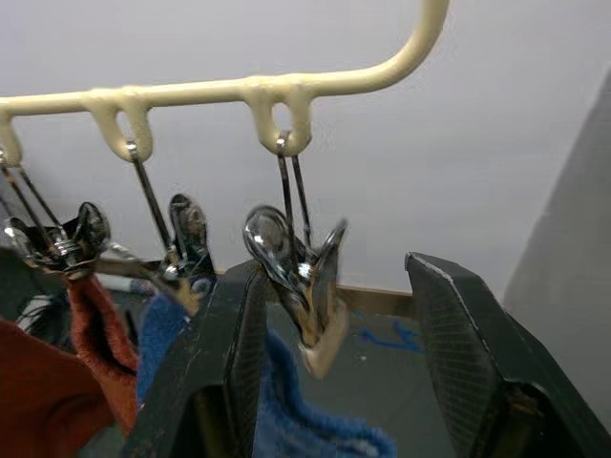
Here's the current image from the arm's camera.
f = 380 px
pixel x=500, y=410 camera range: 0.061 m
pixel x=168, y=372 distance to camera: 0.066 m
pixel x=219, y=409 camera range: 0.062 m
